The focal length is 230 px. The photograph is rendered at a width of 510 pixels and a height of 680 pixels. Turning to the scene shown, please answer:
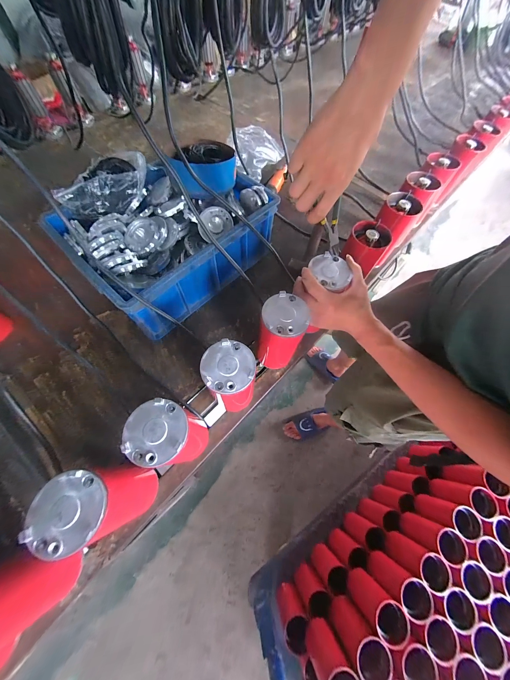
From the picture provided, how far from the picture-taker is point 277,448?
1.197m

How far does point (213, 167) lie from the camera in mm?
442

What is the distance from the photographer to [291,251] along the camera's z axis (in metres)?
0.608

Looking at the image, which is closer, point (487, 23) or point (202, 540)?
point (202, 540)

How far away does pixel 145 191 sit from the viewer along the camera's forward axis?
0.501 meters

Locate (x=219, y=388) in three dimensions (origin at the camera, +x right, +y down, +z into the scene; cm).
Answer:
(-4.7, 6.4, 30.0)

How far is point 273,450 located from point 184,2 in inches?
53.92

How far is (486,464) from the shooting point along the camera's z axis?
261mm

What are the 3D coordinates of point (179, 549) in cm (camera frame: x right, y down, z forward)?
(-33.2, 92.3, 100.2)

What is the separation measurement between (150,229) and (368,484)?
1109 millimetres

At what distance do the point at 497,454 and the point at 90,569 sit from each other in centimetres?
56.8

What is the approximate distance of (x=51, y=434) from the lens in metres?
0.418

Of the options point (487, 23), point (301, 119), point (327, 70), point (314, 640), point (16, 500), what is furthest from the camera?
point (487, 23)

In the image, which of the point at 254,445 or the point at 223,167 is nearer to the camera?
the point at 223,167

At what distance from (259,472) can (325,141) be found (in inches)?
49.63

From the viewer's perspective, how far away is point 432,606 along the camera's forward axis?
0.545 meters

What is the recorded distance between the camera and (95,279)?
1.299ft

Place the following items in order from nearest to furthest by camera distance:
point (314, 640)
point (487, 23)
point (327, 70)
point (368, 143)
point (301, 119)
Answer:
point (368, 143), point (314, 640), point (301, 119), point (327, 70), point (487, 23)

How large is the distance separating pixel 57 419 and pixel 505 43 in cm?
300.6

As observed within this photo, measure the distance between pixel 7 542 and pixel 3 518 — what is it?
38 mm

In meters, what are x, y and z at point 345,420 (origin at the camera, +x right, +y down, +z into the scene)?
(0.263, 0.233, 0.660)

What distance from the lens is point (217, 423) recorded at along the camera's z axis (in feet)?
1.433

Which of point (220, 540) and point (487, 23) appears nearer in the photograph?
point (220, 540)
